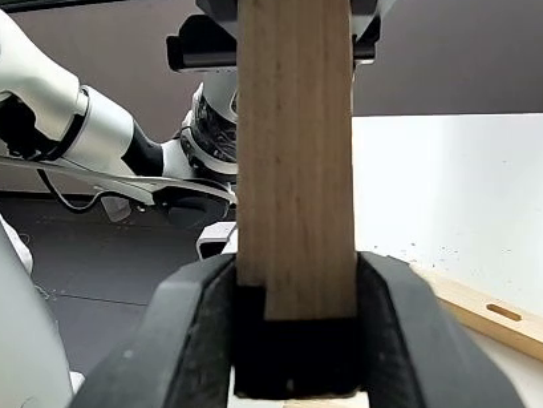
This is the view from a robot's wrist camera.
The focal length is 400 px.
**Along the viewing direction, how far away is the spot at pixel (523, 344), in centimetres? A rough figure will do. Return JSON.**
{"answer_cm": 33}

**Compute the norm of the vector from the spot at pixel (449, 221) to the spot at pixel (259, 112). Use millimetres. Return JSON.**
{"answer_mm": 466}

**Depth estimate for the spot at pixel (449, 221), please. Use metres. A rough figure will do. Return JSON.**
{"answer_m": 0.50}

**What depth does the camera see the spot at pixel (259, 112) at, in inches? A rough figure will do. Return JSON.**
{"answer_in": 4}

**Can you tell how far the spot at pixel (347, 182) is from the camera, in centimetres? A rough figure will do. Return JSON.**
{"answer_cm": 10}

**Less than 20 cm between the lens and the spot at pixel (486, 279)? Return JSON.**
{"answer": false}

